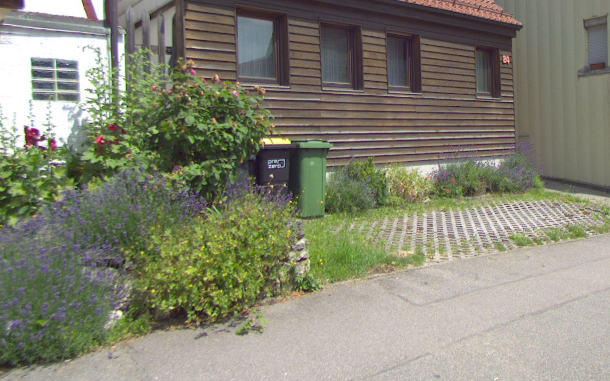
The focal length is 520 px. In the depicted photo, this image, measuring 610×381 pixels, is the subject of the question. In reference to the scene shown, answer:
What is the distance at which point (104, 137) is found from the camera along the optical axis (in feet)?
17.1

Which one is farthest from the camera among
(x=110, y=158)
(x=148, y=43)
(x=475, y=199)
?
(x=475, y=199)

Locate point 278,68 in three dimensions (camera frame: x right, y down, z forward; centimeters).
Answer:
(-39, -178, 792)

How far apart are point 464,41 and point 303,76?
13.3 ft

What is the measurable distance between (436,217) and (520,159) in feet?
13.1

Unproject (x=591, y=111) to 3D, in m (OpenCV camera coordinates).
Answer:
(6.63, -1.73, 11.34)

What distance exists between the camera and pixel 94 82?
621 centimetres

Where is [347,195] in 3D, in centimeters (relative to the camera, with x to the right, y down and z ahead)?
(63, 7, 771)

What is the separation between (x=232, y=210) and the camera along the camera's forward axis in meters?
4.21

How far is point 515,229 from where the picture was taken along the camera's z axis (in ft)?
23.7

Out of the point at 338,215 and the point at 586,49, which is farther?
the point at 586,49

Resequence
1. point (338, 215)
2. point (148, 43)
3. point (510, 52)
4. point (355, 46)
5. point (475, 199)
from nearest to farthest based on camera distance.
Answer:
point (148, 43) < point (338, 215) < point (355, 46) < point (475, 199) < point (510, 52)

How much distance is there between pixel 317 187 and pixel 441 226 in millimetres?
1833

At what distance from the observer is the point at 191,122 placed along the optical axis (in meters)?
4.33

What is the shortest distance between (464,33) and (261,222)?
645cm

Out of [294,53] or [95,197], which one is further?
[294,53]

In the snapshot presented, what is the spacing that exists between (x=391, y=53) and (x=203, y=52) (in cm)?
400

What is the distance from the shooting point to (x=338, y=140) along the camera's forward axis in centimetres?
840

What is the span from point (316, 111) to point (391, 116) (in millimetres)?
1606

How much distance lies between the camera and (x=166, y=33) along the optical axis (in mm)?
7551

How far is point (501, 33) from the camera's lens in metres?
10.8

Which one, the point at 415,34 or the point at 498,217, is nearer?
the point at 498,217

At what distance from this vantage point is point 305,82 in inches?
315
